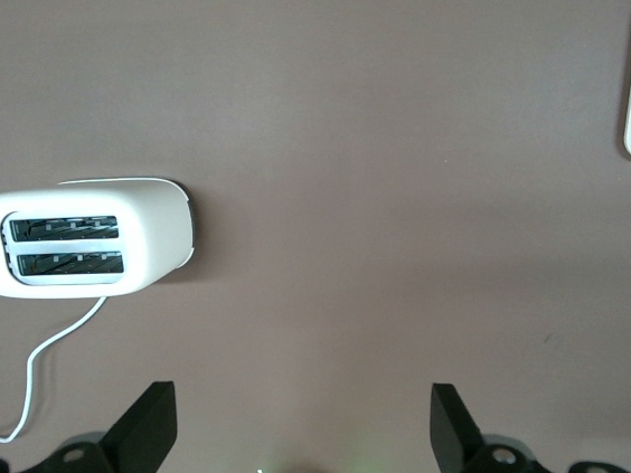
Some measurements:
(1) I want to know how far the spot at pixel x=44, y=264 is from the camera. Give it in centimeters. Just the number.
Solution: 54.6
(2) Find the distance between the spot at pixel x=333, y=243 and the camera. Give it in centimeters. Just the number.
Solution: 64.6
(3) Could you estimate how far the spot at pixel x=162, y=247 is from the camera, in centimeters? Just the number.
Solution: 54.4
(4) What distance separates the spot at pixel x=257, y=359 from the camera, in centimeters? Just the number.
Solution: 69.0
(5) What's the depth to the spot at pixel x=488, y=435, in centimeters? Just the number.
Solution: 68.5
